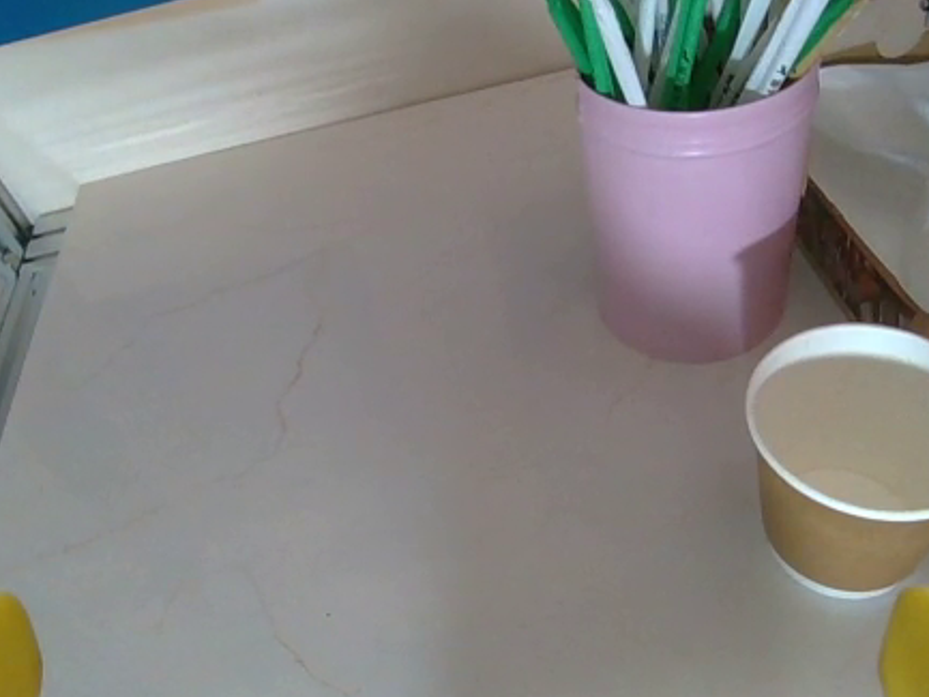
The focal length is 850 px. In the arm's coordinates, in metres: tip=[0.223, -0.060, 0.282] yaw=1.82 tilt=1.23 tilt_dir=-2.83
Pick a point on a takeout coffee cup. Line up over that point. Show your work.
Takeout coffee cup: pixel (876, 490)
Where the gripper would land: below the picture
Error right in the picture ≈ 0.148 m
Error up in the picture ≈ 0.171 m
Picture right, in the arm's axes = (cos(yaw), sin(yaw)) = (cos(1.82), sin(1.82)) = (-0.247, 0.969)
Picture up, in the arm's axes = (-sin(yaw), cos(yaw)) = (-0.969, -0.247)
Move = error right × picture right + error up × picture up = 0.148 × (-0.247, 0.969) + 0.171 × (-0.969, -0.247) = (-0.202, 0.101) m
Target = tip + move = (0.223, -0.060) + (-0.202, 0.101) = (0.021, 0.041) m
Distance to move = √((-0.202)² + 0.101²) = 0.226 m
Already lined up (within 0.02 m)? 0.226 ≥ 0.02, so no
